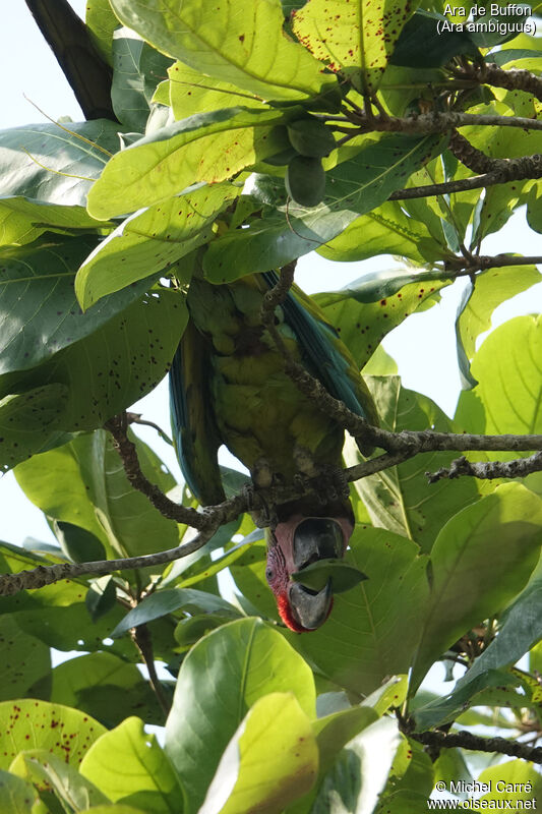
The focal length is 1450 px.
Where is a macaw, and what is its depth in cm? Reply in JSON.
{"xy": [267, 421], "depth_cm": 185.9}
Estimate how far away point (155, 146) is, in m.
1.25
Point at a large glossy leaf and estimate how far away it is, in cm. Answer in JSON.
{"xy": [323, 218], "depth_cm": 136.9}
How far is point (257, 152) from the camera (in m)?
1.32
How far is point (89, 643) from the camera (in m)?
1.81
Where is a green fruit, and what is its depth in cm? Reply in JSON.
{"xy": [305, 180], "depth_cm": 129.5}
